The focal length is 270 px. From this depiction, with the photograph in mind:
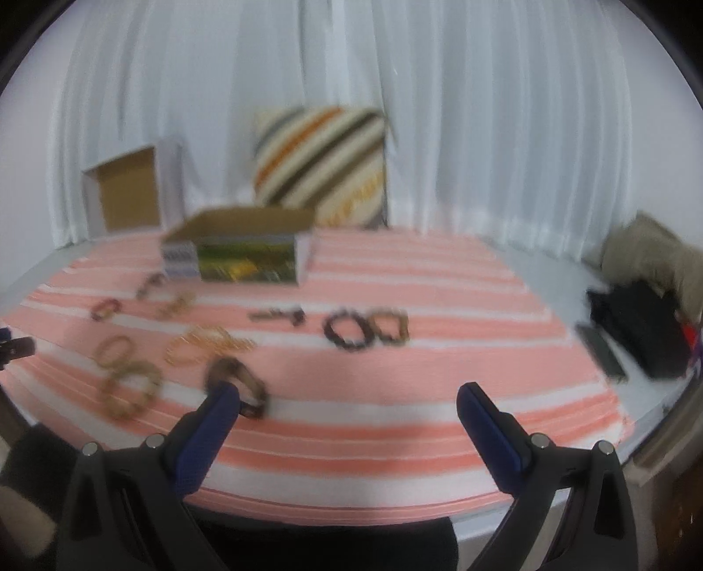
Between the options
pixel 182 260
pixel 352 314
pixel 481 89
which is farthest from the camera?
pixel 481 89

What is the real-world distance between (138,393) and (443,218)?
840 mm

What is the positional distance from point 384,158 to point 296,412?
0.708 metres

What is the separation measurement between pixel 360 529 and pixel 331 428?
0.327 feet

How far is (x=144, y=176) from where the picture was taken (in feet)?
2.221

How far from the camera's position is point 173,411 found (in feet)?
0.706

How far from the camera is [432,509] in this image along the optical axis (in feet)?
0.528

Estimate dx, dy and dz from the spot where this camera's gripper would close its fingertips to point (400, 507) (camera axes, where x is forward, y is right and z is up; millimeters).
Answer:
(35, 41, -123)

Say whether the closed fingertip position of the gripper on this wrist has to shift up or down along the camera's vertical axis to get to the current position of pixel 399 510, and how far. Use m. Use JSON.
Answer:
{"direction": "down", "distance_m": 0.126}

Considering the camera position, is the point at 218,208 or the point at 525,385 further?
the point at 218,208

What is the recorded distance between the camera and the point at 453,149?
0.653 m

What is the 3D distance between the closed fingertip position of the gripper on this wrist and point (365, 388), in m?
0.153

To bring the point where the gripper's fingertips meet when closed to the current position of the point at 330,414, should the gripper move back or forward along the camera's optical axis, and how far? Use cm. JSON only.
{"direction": "forward", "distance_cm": 11.2}

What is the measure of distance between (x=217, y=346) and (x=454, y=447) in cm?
29.1

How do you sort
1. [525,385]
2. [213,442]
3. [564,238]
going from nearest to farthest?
[213,442]
[525,385]
[564,238]

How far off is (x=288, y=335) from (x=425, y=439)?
209 millimetres

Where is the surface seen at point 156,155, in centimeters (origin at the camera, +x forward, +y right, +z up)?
(56.0, -56.7, 43.9)

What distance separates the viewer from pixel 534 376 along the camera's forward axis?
283 mm

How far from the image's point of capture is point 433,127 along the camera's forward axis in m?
0.592

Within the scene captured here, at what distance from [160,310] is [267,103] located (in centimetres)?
68.5

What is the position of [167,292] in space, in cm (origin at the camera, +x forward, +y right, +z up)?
(41.0, -32.6, 1.9)

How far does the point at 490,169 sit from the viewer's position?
2.278 feet

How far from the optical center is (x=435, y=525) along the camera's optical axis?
0.156 m

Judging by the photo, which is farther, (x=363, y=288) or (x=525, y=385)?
(x=363, y=288)

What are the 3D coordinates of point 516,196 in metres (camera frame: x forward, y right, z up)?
(0.693, 0.544, 0.344)

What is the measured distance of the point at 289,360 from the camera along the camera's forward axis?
0.303 m

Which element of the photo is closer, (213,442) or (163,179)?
(213,442)
